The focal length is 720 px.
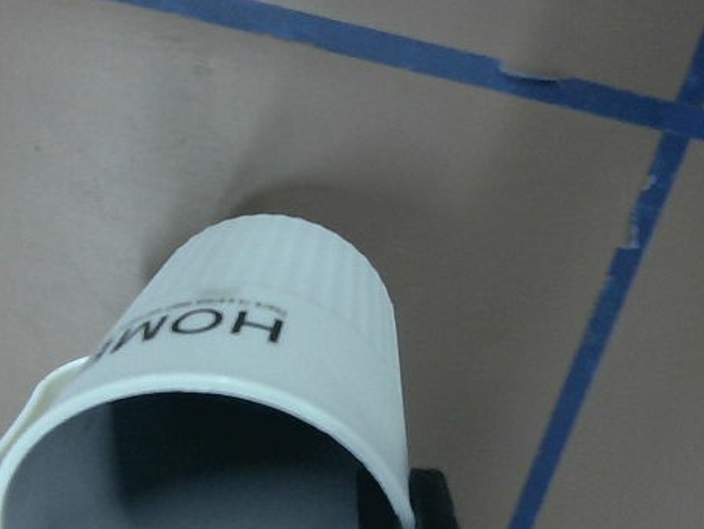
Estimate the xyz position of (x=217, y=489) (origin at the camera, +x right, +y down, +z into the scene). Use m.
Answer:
(-0.037, 0.061, 0.196)

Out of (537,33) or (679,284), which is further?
(679,284)

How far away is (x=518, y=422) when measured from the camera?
278 mm

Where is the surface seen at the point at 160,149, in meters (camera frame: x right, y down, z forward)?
(-0.066, -0.039, 0.246)

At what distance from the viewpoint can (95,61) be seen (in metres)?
0.24

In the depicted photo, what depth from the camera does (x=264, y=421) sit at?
22.3cm

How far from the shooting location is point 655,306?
262 millimetres

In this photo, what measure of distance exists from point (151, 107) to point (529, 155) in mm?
130

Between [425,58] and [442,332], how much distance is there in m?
0.10

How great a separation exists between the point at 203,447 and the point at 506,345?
0.12 metres

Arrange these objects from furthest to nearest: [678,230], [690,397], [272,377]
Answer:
[690,397], [678,230], [272,377]

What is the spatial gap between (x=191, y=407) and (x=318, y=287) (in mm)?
75

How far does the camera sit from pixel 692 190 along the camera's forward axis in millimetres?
248

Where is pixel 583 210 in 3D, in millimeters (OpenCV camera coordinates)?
(81, -19, 251)

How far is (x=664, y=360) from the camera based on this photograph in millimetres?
269

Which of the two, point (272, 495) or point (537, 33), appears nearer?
point (272, 495)

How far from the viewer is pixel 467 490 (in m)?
0.29

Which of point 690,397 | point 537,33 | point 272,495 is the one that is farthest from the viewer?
point 690,397

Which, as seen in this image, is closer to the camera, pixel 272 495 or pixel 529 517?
pixel 272 495

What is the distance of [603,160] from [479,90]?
4.9 centimetres

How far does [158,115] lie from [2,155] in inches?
2.26

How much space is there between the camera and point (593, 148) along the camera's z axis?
0.801 ft

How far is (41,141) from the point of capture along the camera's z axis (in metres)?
0.24
